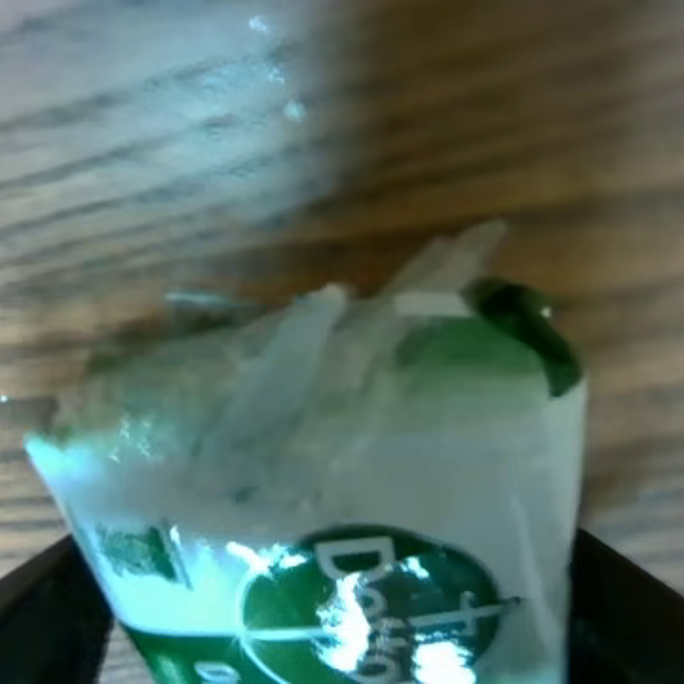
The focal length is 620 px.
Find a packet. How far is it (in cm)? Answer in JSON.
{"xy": [308, 464], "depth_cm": 6.1}
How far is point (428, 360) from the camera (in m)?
0.060
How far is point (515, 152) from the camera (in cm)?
7.2
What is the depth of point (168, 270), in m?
0.081
